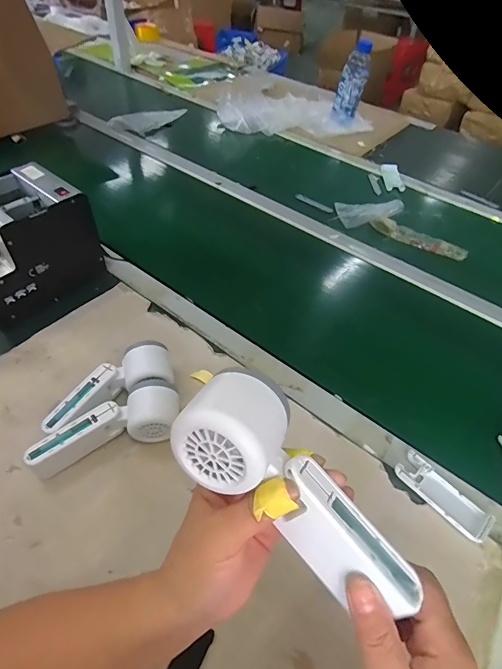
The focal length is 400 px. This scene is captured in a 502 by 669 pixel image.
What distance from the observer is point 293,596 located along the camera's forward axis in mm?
371

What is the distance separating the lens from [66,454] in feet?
1.47

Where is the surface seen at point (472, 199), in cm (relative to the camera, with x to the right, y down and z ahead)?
(50.9, -31.0, 91.0)

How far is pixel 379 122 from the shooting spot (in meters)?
1.20

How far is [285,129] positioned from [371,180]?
0.30 metres

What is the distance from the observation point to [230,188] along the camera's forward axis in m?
0.91

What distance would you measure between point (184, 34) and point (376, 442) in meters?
2.43

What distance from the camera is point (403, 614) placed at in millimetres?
218

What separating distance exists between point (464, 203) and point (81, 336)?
2.800 ft

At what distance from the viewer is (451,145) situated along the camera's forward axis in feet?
3.80

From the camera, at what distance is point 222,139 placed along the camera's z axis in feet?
3.75

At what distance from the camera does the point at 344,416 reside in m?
0.50

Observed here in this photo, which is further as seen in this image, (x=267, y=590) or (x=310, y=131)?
(x=310, y=131)

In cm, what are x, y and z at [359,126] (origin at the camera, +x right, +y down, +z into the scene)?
(30.7, -59.0, 112.6)

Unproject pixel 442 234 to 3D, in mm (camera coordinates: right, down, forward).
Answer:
(416, -218, 861)

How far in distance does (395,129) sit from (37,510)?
50.42 inches

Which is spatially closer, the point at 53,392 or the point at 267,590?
the point at 267,590

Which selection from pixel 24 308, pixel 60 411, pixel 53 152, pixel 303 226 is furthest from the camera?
pixel 53 152

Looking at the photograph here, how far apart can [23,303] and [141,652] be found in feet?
1.58

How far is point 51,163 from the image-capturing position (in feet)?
3.40

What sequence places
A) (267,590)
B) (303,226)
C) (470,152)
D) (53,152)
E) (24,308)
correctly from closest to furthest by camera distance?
1. (267,590)
2. (24,308)
3. (303,226)
4. (53,152)
5. (470,152)

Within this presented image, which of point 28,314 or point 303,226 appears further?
point 303,226

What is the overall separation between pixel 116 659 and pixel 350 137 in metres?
1.19
